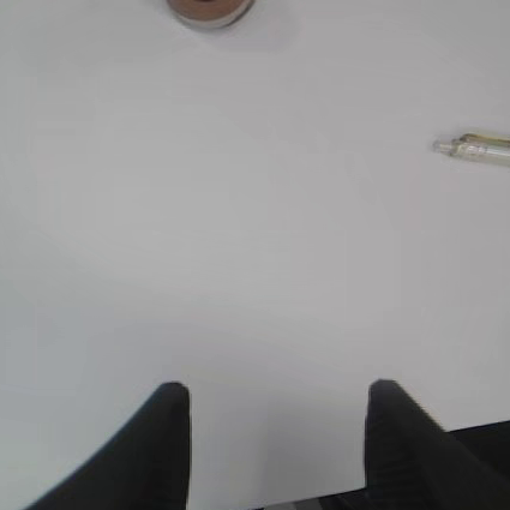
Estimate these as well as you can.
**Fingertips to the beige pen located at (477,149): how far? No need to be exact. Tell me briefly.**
Estimated at 287 mm.

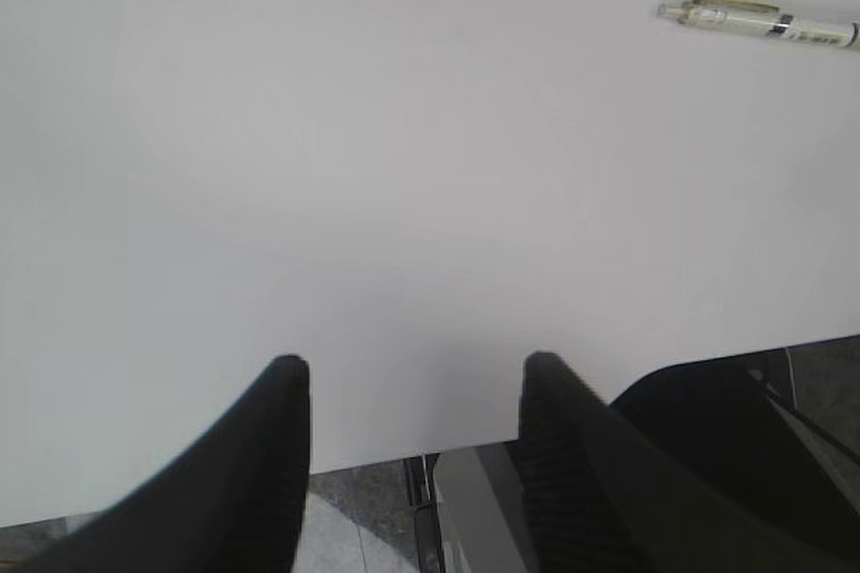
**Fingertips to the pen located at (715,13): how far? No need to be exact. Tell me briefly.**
Estimated at 293 mm.

